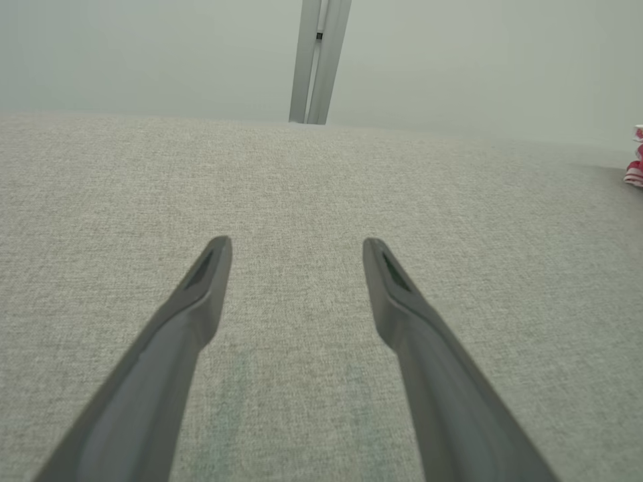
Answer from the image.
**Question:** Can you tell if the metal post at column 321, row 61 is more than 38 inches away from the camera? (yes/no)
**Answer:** No

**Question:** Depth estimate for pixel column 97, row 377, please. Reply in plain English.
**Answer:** Pixel column 97, row 377 is at a depth of 12.0 centimetres.

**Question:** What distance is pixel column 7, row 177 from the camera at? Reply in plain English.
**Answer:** Measured from the camera, pixel column 7, row 177 is 19.1 centimetres away.

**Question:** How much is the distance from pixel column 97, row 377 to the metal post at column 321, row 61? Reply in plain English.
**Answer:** Taking depth into account, pixel column 97, row 377 and the metal post at column 321, row 61 are 60.9 centimetres apart.

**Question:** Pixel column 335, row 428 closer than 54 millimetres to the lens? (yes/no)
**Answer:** No

